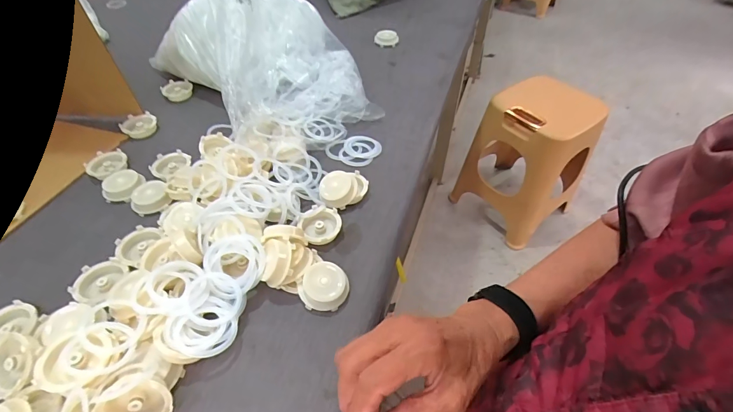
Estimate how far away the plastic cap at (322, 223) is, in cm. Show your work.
Opposite edges: (297, 225), (342, 225)
Real size ≈ 6.0 cm
Size in pixels = 342 − 297 = 45 px
Focal length ≈ 360 px
Depth = focal length × real size / size in pixels = 360 × 6.0 / 45 = 48.0 cm
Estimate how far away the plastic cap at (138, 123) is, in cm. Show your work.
Opposite edges: (118, 125), (157, 125)
Real size ≈ 7.0 cm
Size in pixels = 157 − 118 = 39 px
Depth = focal length × real size / size in pixels = 360 × 7.0 / 39 = 64.6 cm
